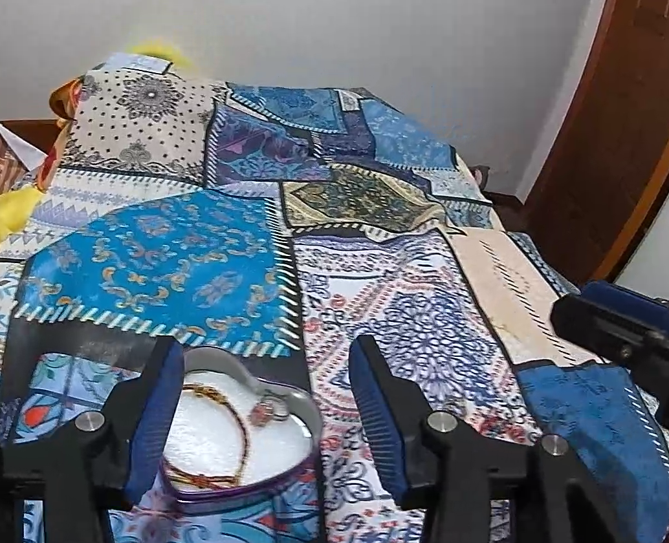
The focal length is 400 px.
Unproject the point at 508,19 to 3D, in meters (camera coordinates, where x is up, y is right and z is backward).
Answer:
(1.143, 0.880, -1.466)

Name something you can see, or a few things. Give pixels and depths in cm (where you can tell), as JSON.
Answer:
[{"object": "red-and-gold bracelet", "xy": [200, 466]}, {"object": "patchwork bedspread", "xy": [428, 320], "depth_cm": 30.1}, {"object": "heart-shaped tin", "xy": [305, 414], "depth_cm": 22.9}, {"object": "wooden door", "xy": [655, 42]}]

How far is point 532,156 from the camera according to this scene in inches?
83.66

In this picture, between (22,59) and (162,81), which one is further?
(22,59)

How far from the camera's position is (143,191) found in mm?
487

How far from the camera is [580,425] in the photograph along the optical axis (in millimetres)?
239

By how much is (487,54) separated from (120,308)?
6.228 ft

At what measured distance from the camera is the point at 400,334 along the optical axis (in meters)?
0.299

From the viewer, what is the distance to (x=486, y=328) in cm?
32.3

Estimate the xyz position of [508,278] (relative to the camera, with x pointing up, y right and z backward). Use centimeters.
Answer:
(-1.0, 20.9, -44.3)

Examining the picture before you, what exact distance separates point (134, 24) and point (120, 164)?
97.8 cm

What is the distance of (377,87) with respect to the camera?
154.9 centimetres

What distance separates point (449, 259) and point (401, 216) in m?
0.156

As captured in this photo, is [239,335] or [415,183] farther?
[415,183]

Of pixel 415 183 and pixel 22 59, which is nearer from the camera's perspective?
pixel 415 183

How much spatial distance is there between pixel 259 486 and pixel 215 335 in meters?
0.132

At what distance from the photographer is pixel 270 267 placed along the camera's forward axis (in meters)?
0.346

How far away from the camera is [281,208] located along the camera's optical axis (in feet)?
1.546
